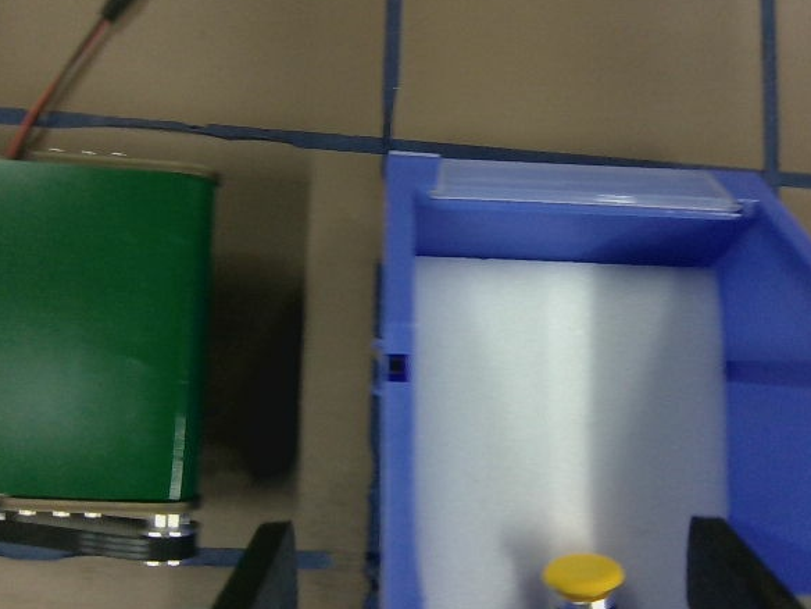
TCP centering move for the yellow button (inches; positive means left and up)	-2.2, -3.5
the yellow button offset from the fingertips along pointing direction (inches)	5.5
